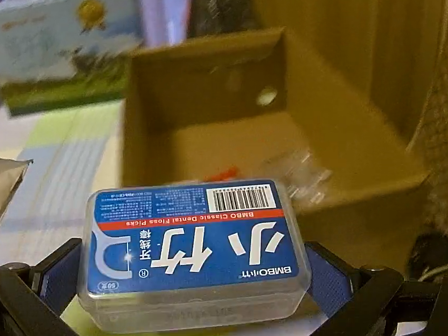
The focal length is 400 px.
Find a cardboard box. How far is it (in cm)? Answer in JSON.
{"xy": [58, 45], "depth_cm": 60.7}
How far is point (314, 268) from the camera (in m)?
0.119
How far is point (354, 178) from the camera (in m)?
0.363
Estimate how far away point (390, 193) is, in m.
0.231
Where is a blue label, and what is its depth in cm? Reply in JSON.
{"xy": [216, 233], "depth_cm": 12.9}
